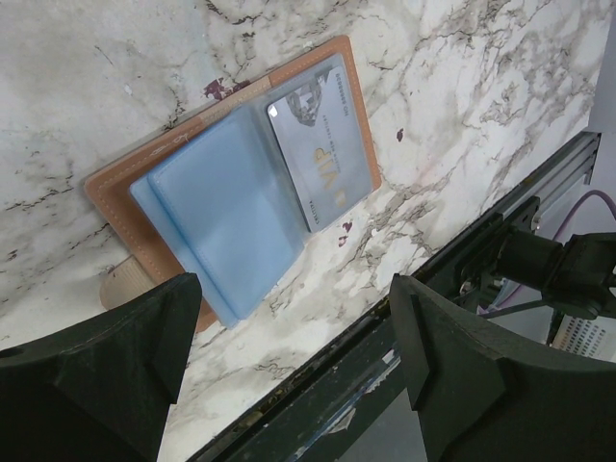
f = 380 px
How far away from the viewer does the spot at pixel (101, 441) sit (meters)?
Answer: It's 0.082 m away.
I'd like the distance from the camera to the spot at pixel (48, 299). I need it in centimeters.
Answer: I'd say 16.0 cm.
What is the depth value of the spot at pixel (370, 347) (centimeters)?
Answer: 35.6 cm from the camera.
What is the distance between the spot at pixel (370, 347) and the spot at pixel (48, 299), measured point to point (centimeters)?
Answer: I'd say 27.0 cm.
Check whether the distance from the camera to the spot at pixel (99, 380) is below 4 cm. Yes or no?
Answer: No.
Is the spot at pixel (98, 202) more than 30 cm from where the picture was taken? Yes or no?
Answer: No.
